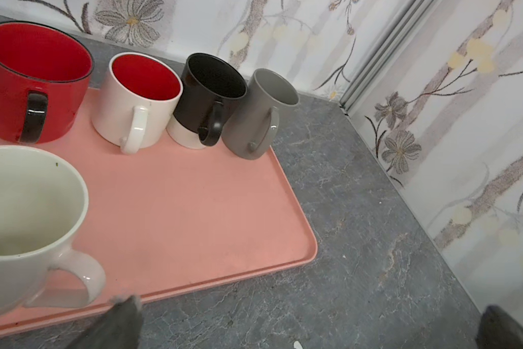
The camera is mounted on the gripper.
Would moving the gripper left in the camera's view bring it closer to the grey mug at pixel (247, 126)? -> Yes
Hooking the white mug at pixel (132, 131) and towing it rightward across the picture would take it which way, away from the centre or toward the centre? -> Toward the centre
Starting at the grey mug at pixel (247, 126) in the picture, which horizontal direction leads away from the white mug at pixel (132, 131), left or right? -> Right
